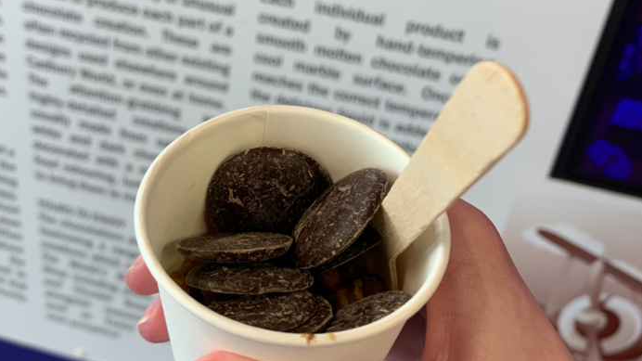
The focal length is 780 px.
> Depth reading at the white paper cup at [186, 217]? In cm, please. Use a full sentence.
The distance between the lens and the white paper cup at [186, 217] is 18.3 centimeters.
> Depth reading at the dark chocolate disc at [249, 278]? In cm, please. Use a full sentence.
The distance between the lens and the dark chocolate disc at [249, 278] is 15.5 centimeters.
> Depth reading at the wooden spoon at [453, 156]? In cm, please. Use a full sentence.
The distance between the lens and the wooden spoon at [453, 156] is 14.2 centimeters.
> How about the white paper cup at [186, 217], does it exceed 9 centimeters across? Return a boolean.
false
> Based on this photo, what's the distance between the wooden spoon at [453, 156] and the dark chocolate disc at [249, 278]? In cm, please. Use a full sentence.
Measured in 3D, the distance from the wooden spoon at [453, 156] to the dark chocolate disc at [249, 278] is 4.8 centimeters.
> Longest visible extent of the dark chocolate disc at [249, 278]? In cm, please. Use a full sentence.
End to end, the dark chocolate disc at [249, 278] spans about 2.6 centimeters.
